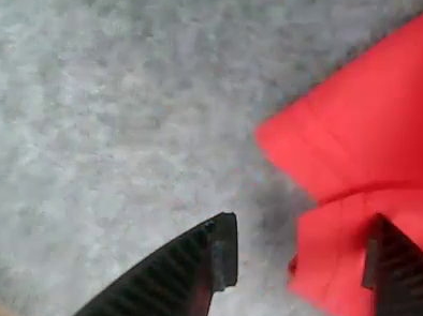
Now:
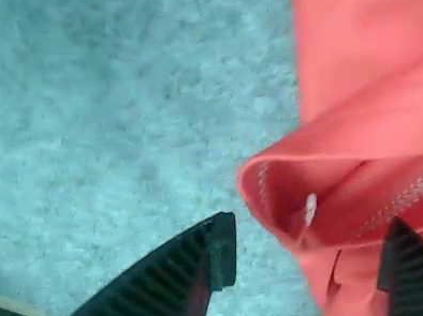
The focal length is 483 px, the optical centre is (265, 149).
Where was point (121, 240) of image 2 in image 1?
hidden
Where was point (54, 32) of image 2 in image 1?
[267, 31]
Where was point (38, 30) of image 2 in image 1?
[248, 21]
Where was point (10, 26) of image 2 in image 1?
[215, 2]
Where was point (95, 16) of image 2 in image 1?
[331, 33]
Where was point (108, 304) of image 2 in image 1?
on the gripper
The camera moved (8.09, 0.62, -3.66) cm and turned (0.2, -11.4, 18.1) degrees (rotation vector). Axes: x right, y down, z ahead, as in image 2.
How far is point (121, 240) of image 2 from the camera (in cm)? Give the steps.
Same point in image 1: hidden, so can't triangulate
Depth: about 19.9 cm
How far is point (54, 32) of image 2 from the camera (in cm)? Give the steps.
Same point in image 1: (267, 31)
Lens distortion: small
Without the rotation = (267, 31) rotated by (-0.2, 11.4, -18.1) degrees = (325, 21)
Disparity in x = 325 - 54 = 271 px
Pixels from centre = 325 - 265 = 60 px
Depth = (focal length * move right - pixels from centre * move ahead) / disparity = (483 * 8.09 - 60 * (-3.66)) / 271 = (3907.47 - (-219.6)) / 271 = 4127.07 / 271 = 15.2 cm
